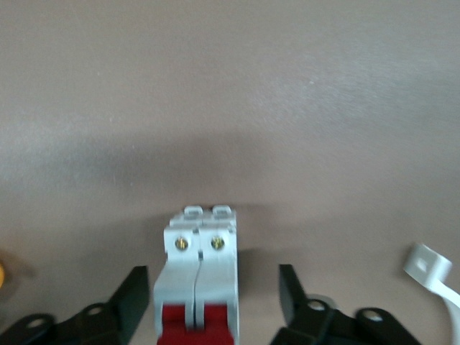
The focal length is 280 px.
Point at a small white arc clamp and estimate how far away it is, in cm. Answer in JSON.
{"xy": [427, 266], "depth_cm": 16.5}
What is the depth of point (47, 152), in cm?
17.3
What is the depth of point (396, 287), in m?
0.180
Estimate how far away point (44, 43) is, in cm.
16.4
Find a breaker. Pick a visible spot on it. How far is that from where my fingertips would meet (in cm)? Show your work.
Where the fingertips would meet: pixel (213, 274), depth ≈ 16.4 cm
Breaker: pixel (195, 289), depth ≈ 11.7 cm
Forward = object depth − fingertip depth = 11.7 − 16.4 = -4.7 cm
Right of the fingertips ≈ -0.4 cm
Down from the fingertips ≈ -1.1 cm
Straight-line distance = √(forward² + right² + down²) = √((-4.7)² + (-0.4)² + (-1.1)²) = 4.8 cm
